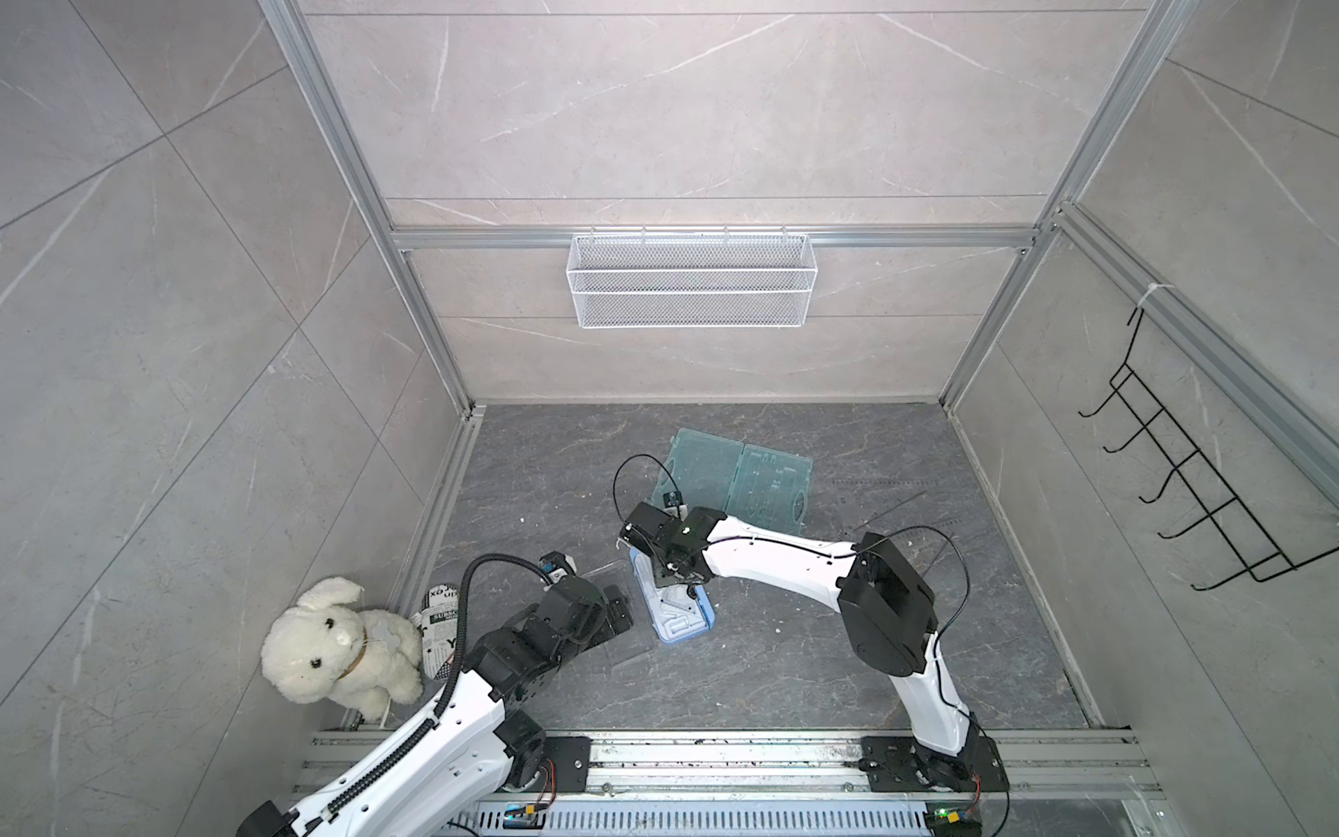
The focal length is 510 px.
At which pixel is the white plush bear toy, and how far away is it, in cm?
(376, 661), 76.2 cm
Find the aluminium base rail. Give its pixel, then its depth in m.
(623, 765), 0.765 m
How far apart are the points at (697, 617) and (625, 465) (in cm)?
32.2
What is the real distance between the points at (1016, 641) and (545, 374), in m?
1.087
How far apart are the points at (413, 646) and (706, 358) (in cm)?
80.1
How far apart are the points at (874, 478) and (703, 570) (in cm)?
59.7
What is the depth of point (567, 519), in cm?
103.2
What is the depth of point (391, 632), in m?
0.805
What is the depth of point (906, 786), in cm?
73.0
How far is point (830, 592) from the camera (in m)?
0.522
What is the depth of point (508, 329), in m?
1.108
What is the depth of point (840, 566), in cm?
53.1
